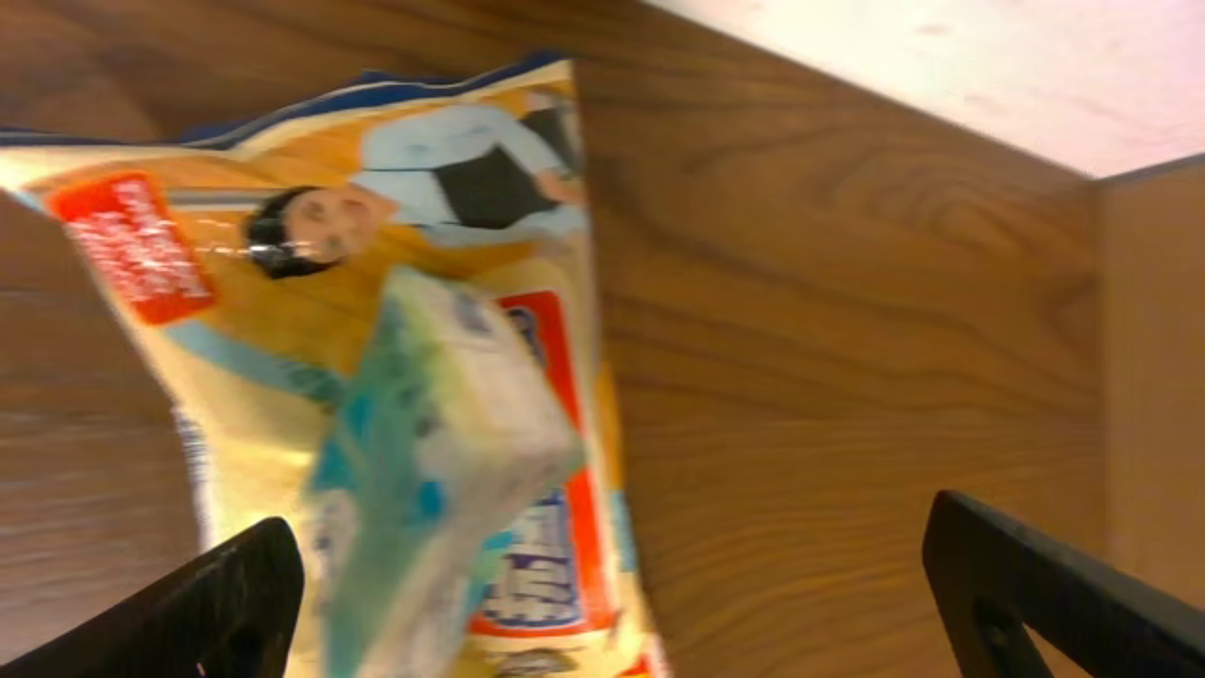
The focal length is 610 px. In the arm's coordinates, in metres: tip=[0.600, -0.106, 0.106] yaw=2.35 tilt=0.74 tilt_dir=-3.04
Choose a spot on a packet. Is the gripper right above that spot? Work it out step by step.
Packet: at (249, 226)
Going straight down, the gripper lands at: (423, 485)
Error right in the image ~ -0.051 m
Error up in the image ~ 0.058 m
Image right, in the arm's axes = (cos(yaw), sin(yaw)) = (cos(2.35), sin(2.35)) = (-0.703, 0.711)
Image up, in the arm's axes = (-sin(yaw), cos(yaw)) = (-0.711, -0.703)
Move = error right * image right + error up * image up = -0.051 * (-0.703, 0.711) + 0.058 * (-0.711, -0.703) = (-0.005, -0.077) m
Target = tip + move = (0.600, -0.106) + (-0.005, -0.077) = (0.595, -0.183) m
Length of the move = sqrt((-0.005)**2 + (-0.077)**2) = 0.077 m
Lined up (within 0.02 m)? 0.077 >= 0.02, so no
